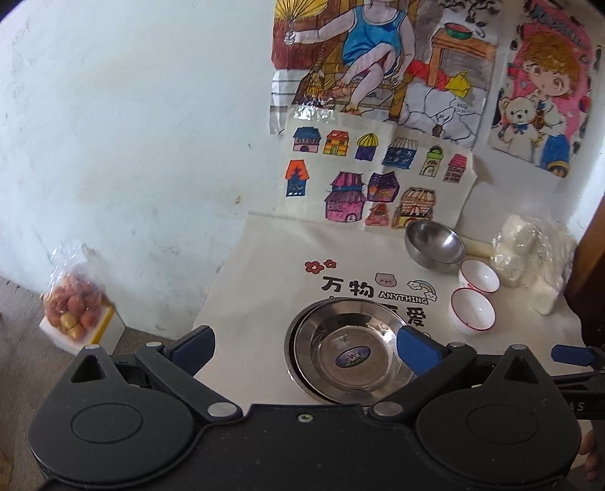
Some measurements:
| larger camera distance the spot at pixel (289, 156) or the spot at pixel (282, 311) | The spot at pixel (289, 156). |
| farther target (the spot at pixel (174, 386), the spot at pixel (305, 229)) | The spot at pixel (305, 229). |
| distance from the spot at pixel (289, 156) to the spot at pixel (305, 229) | 5.8 inches. |
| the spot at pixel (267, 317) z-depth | 15.8 inches. |
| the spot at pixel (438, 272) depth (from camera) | 19.8 inches. |
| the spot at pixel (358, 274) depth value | 19.1 inches. |
